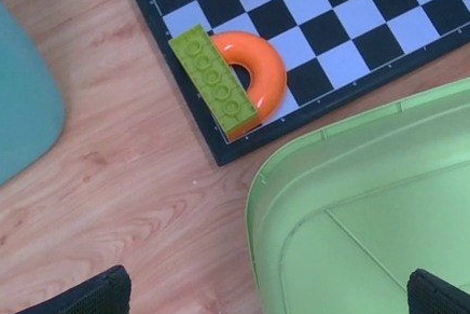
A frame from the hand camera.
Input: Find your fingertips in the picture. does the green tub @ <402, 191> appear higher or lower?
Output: In the picture, the green tub @ <402, 191> appears higher than the fingertips.
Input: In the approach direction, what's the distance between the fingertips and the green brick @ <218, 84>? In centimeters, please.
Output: Looks like 25.1cm.
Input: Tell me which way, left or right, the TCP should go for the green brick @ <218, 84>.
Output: Left, as far as I can tell.
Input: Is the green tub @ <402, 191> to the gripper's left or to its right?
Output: I'd say right.
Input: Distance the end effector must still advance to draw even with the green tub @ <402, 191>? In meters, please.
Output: About 0.063m.
